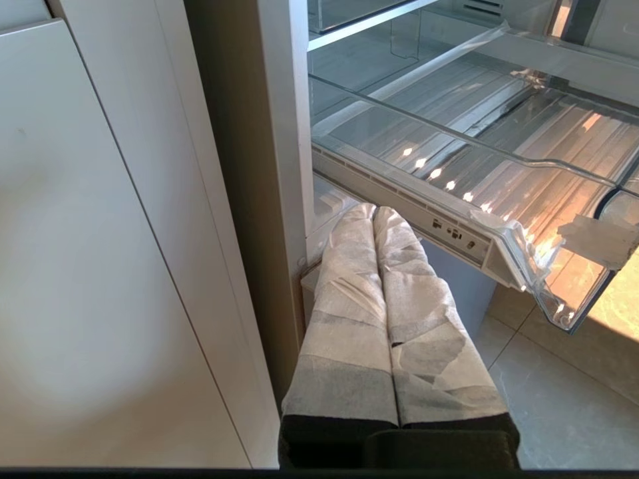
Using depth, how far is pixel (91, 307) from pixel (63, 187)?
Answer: 9.9 cm
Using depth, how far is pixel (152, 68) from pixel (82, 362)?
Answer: 22.9 cm
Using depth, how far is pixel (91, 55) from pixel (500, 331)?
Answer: 130.9 cm
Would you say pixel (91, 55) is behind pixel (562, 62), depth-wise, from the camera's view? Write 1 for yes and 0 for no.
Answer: 0
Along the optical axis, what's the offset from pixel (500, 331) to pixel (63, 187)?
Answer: -103.7 cm
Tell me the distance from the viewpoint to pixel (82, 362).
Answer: 33.8 cm
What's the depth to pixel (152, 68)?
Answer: 25.3 cm
